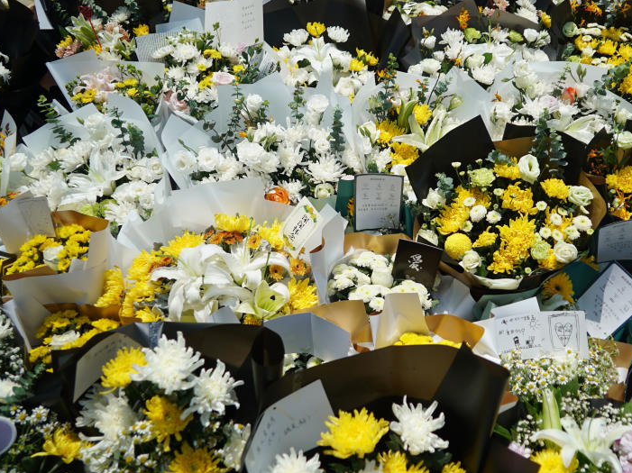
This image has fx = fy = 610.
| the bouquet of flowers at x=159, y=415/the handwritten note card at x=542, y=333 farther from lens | handwritten note card |
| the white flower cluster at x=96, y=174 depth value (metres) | 1.3 |
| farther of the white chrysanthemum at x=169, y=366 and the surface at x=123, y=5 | surface at x=123, y=5 |
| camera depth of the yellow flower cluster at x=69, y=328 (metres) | 1.1 |
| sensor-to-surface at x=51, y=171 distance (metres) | 1.3 |
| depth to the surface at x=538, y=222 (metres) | 1.3 |
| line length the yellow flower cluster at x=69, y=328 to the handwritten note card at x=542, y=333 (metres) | 0.8 |
